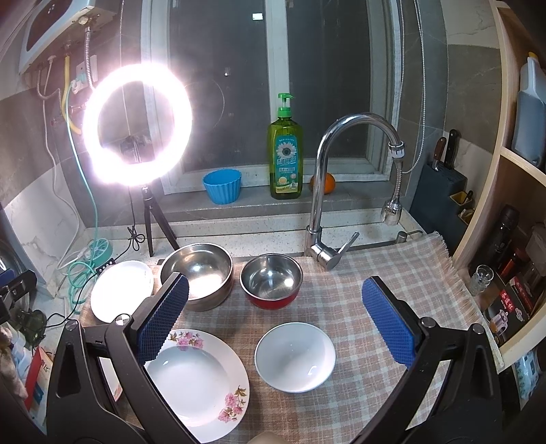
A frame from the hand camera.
Prompt: The checked-cloth worktop at <392, 273> further away than pixel <312, 318>?
A: Yes
B: No
Response: A: Yes

Prompt: Find the distance between the faucet at <321, 191> and the camera.
A: 9.8 inches
B: 15.2 inches
Response: B: 15.2 inches

Prompt: Of pixel <129, 96> and pixel <124, 71>, which one is farther from the camera?
A: pixel <124, 71>
B: pixel <129, 96>
Response: B: pixel <129, 96>

Prompt: is the camera less than 50 inches away from pixel <132, 132>
A: Yes
B: No
Response: A: Yes

Prompt: I need the actual distance from the faucet at <321, 191> to the checked-cloth worktop at <392, 273>, not the on-screen one.
A: 15.2 inches
B: 36.0 inches
C: 9.9 inches
D: 23.4 inches
Response: C: 9.9 inches

